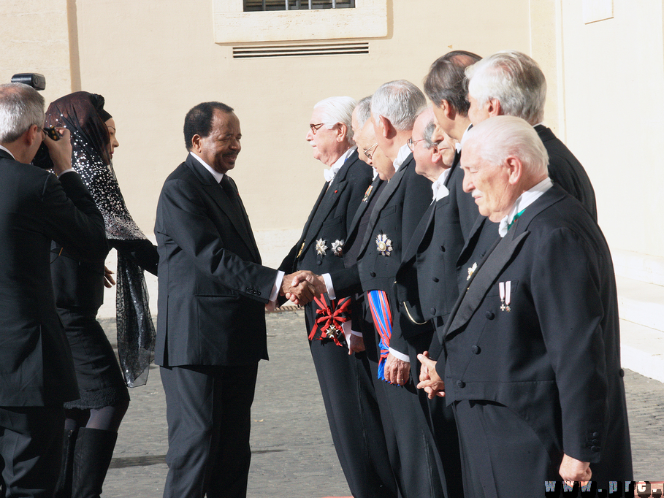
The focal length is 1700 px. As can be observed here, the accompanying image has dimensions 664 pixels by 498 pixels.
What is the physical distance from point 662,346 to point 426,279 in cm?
805

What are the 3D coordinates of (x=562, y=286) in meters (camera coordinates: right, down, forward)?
(0.59, 0.10, 4.39)

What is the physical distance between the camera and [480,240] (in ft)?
17.3

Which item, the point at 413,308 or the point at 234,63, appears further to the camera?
the point at 234,63

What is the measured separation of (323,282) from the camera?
7.64 meters

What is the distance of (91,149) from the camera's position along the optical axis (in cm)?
794

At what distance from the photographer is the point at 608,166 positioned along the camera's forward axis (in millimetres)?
20108

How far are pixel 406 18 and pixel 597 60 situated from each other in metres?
2.82

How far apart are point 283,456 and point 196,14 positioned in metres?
12.2

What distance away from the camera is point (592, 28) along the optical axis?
20325 millimetres

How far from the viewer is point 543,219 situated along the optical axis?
14.8 feet

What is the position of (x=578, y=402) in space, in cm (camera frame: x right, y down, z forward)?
(63, 39, 433)

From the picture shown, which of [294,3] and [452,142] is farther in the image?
[294,3]

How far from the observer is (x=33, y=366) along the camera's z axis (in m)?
5.72

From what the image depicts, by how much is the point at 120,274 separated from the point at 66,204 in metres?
2.35

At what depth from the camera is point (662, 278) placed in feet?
56.3

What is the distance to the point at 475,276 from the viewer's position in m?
4.85

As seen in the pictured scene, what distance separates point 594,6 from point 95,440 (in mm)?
13696

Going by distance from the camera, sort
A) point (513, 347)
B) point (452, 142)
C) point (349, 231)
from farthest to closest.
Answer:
point (349, 231), point (452, 142), point (513, 347)

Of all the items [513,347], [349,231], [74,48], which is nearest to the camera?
[513,347]

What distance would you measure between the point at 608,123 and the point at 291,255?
11647mm

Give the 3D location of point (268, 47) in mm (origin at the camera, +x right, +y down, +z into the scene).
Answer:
(-815, -2580, 21744)

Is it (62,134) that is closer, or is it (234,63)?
(62,134)
